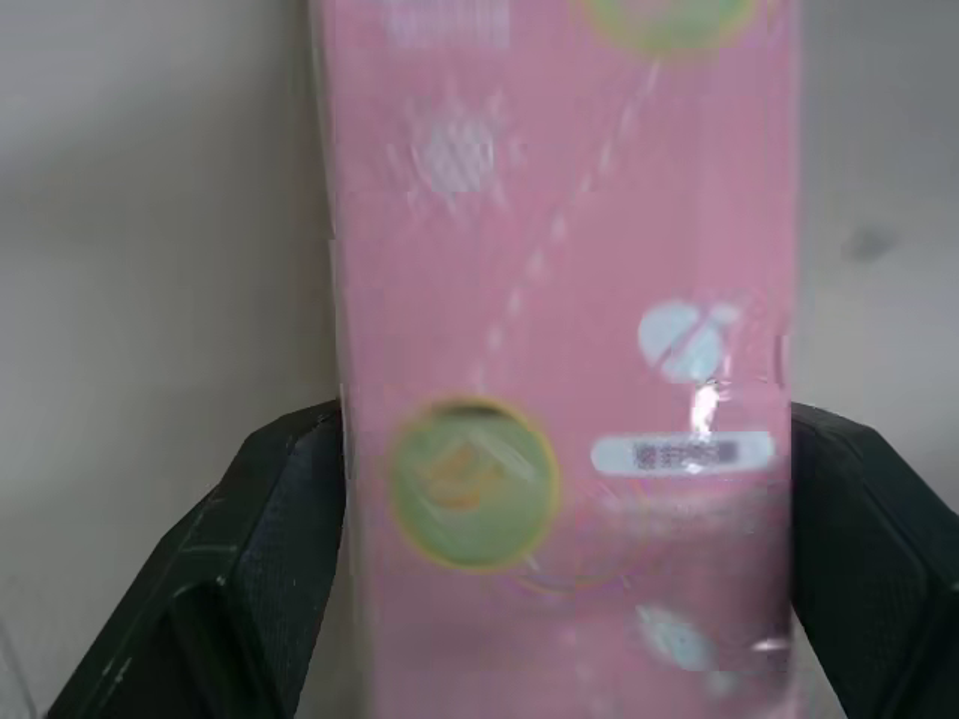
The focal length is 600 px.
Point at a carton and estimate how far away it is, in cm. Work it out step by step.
Location: (555, 223)
Edge pixels: (339, 359), (784, 359)
Size in the image = 784 - 339 = 445 px
Real size: about 5.6 cm
Distance from the camera = focal length * real size / size in the image = 600 * 5.6 / 445 = 7.6 cm
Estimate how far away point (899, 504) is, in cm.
6.4
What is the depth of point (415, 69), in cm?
7.0
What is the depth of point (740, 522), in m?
0.076
